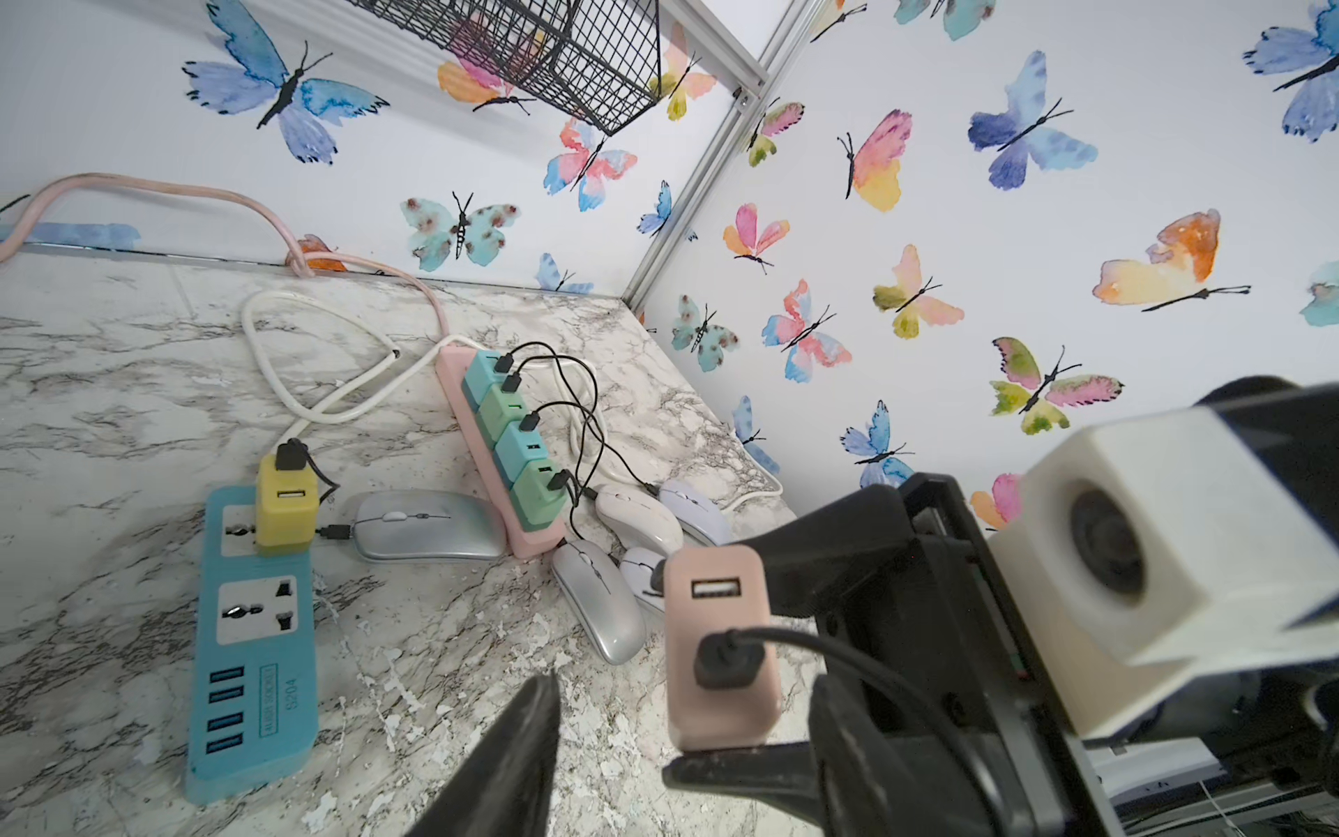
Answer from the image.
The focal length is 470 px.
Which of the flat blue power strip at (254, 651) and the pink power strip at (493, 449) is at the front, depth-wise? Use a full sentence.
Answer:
When the flat blue power strip at (254, 651) and the pink power strip at (493, 449) are compared by distance to the camera, the closer is the flat blue power strip.
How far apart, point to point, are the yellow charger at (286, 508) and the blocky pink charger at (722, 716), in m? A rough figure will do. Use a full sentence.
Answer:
From the yellow charger at (286, 508) to the blocky pink charger at (722, 716) it is 0.28 m.
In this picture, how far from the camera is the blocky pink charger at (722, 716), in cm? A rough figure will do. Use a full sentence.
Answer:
The blocky pink charger at (722, 716) is at a depth of 11 cm.
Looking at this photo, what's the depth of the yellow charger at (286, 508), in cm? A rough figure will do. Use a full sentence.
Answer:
Along the camera's viewing axis, the yellow charger at (286, 508) is 27 cm out.
